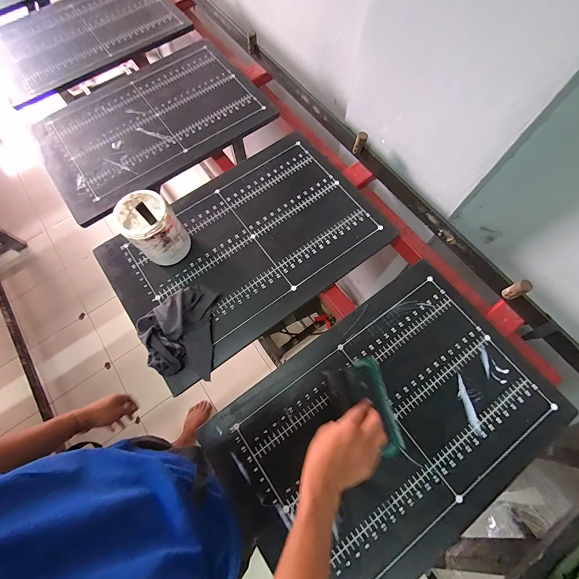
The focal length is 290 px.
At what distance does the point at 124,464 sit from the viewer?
40.7cm

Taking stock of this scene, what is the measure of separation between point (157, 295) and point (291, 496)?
47.7cm

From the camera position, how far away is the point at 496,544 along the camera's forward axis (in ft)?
2.347

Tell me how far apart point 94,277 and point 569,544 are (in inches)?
82.42

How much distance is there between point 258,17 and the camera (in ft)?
3.818

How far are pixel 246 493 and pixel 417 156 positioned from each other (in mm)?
774

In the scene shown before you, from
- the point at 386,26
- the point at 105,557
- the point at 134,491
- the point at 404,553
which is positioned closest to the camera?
the point at 105,557

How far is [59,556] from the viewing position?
238mm

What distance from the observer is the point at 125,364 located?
59.81 inches

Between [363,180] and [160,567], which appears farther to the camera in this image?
[363,180]

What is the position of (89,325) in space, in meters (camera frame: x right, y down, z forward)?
(-1.086, 0.196, 1.591)

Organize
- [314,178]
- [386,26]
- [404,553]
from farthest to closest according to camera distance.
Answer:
1. [314,178]
2. [386,26]
3. [404,553]

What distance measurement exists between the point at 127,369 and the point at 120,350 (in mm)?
110

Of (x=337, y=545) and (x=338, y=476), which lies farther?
(x=337, y=545)

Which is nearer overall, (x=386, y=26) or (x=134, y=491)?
(x=134, y=491)

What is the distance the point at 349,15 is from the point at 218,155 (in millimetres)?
449

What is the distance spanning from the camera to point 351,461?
16.71 inches

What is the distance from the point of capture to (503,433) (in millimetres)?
539

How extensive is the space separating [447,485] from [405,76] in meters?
0.792

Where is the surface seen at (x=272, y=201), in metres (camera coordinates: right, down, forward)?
(-0.041, -0.217, 0.724)

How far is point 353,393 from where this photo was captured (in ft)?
1.685

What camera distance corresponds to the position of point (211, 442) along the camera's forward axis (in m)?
0.539

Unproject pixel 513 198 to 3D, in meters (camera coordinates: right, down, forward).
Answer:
(0.476, -0.195, 0.623)
